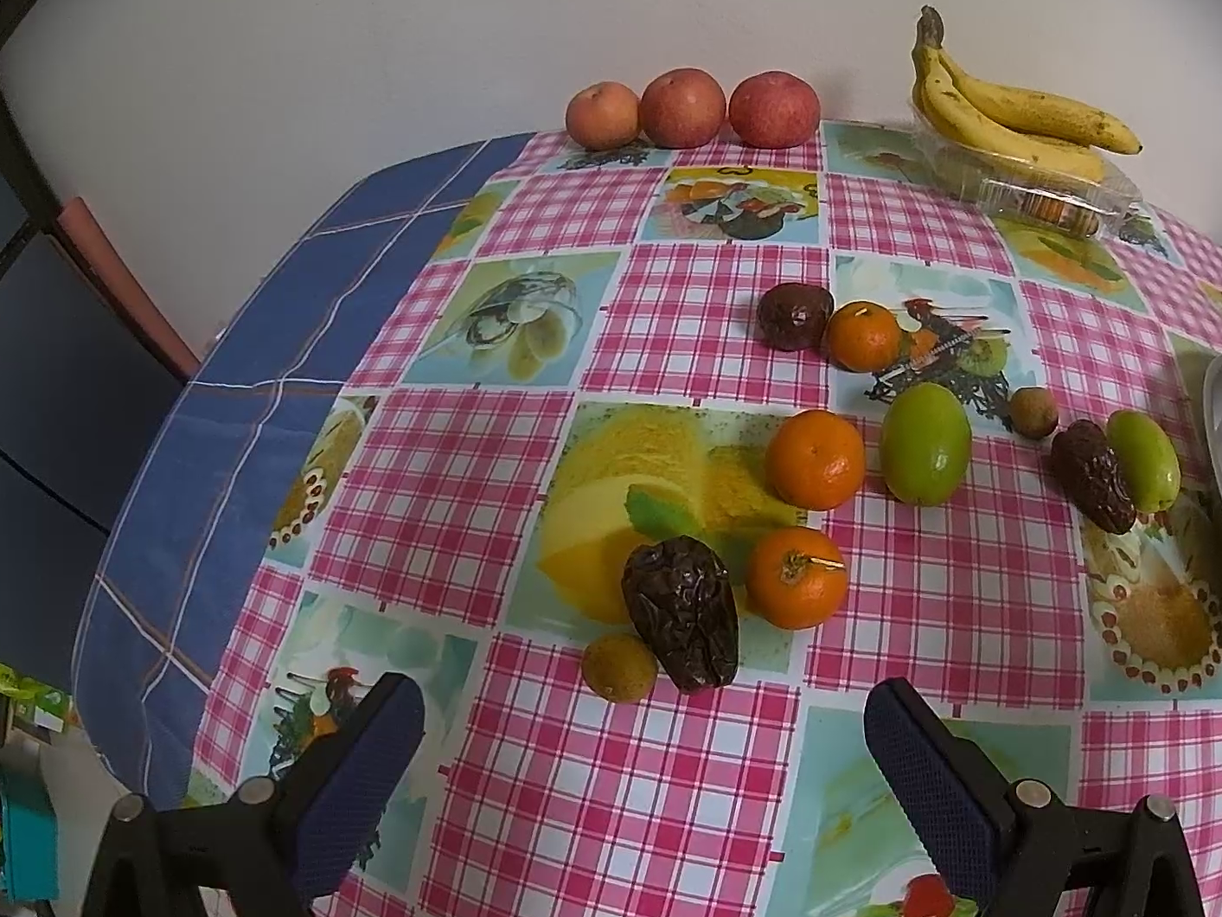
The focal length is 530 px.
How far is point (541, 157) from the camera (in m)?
0.42
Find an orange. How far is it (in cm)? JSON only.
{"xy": [815, 457], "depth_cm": 18.5}
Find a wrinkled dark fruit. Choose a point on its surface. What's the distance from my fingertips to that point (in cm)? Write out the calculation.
Where the fingertips would meet: pixel (638, 659), depth ≈ 13.1 cm
Wrinkled dark fruit: pixel (675, 586), depth ≈ 17.1 cm
Ahead = object depth - fingertip depth = 17.1 - 13.1 = 4.0 cm
Right of the fingertips ≈ 1.2 cm
Down from the fingertips ≈ -1.4 cm
Straight-line distance = sqrt(ahead^2 + right^2 + down^2) = sqrt(4.0^2 + 1.2^2 + (-1.4)^2) = 4.4 cm
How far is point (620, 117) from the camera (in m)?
0.36
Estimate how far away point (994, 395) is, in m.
0.21
